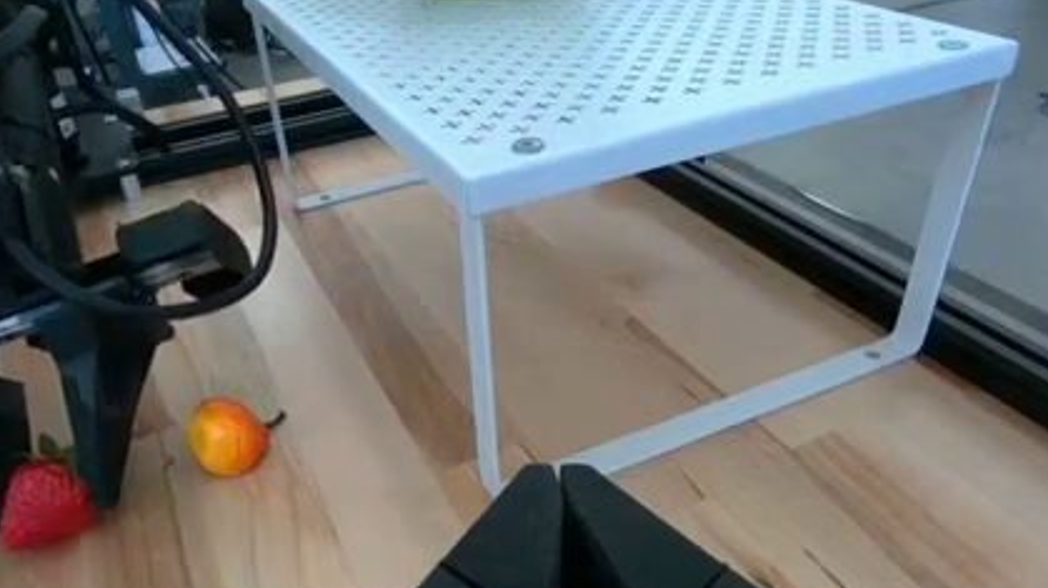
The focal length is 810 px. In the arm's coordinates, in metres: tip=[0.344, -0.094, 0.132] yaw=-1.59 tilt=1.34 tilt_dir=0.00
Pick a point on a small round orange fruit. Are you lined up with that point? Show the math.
Small round orange fruit: pixel (226, 431)
Where the gripper would land if lowered vertically: below the image
Gap right in the image: about -0.125 m
Gap up in the image: about 0.173 m
Image right, in the arm's axes = (cos(yaw), sin(yaw)) = (cos(-1.59), sin(-1.59)) = (-0.019, -1.000)
Image up, in the arm's axes = (-sin(yaw), cos(yaw)) = (1.000, -0.019)
Move = gap right * image right + gap up * image up = -0.125 * (-0.019, -1.000) + 0.173 * (1.000, -0.019) = (0.175, 0.122) m
Target = tip + move = (0.344, -0.094) + (0.175, 0.122) = (0.519, 0.028) m
Distance to move = sqrt(0.175^2 + 0.122^2) = 0.213 m
Lined up (within 0.02 m)? 0.213 >= 0.02, so no
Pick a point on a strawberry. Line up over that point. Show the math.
Strawberry: pixel (48, 514)
Where the gripper would land if lowered vertically: below the image
Gap right in the image: about -0.185 m
Gap up in the image: about 0.135 m
Image right, in the arm's axes = (cos(yaw), sin(yaw)) = (cos(-1.59), sin(-1.59)) = (-0.019, -1.000)
Image up, in the arm's axes = (-sin(yaw), cos(yaw)) = (1.000, -0.019)
Move = gap right * image right + gap up * image up = -0.185 * (-0.019, -1.000) + 0.135 * (1.000, -0.019) = (0.139, 0.182) m
Target = tip + move = (0.344, -0.094) + (0.139, 0.182) = (0.483, 0.088) m
Distance to move = sqrt(0.139^2 + 0.182^2) = 0.229 m
Lined up to begin with (within 0.02 m)? 0.229 >= 0.02, so no
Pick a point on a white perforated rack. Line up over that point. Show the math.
White perforated rack: pixel (561, 88)
Where the gripper would land if lowered vertically: below the image
Gap right in the image: about 0.014 m
Gap up in the image: about 0.204 m
Image right, in the arm's axes = (cos(yaw), sin(yaw)) = (cos(-1.59), sin(-1.59)) = (-0.019, -1.000)
Image up, in the arm's axes = (-sin(yaw), cos(yaw)) = (1.000, -0.019)
Move = gap right * image right + gap up * image up = 0.014 * (-0.019, -1.000) + 0.204 * (1.000, -0.019) = (0.204, -0.018) m
Target = tip + move = (0.344, -0.094) + (0.204, -0.018) = (0.548, -0.112) m
Distance to move = sqrt(0.204^2 + (-0.018)^2) = 0.205 m
Lined up to begin with (within 0.02 m)? 0.205 >= 0.02, so no
